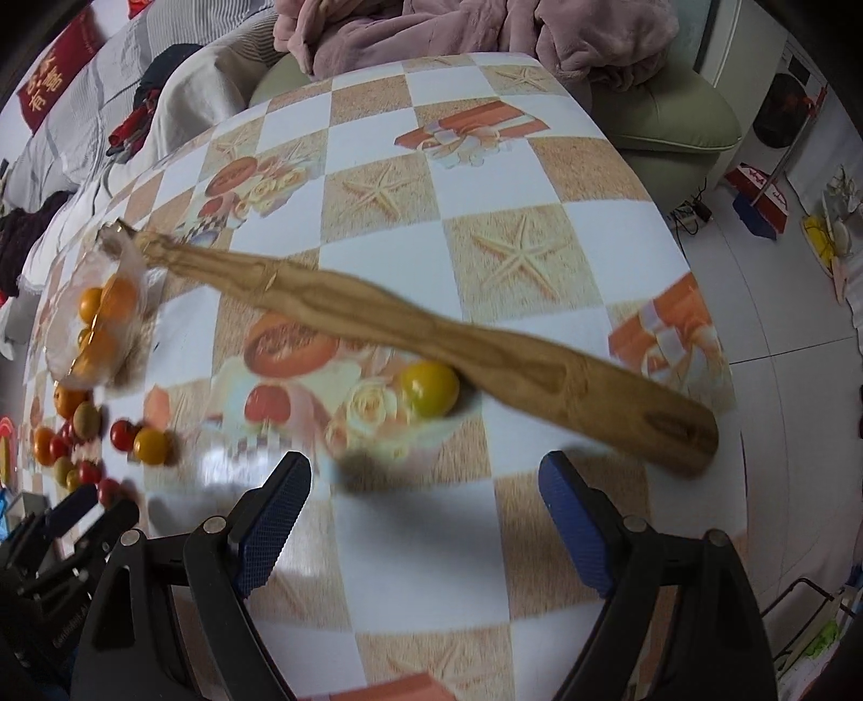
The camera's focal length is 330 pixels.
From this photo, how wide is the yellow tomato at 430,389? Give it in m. I'd say 0.020 m.
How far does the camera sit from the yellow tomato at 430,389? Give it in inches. The camera is 4.5 in from the yellow tomato at 430,389.
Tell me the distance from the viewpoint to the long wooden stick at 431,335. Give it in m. I'd say 0.130 m.
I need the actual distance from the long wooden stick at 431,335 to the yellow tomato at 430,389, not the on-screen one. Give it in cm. Around 2.5 cm, point to point.
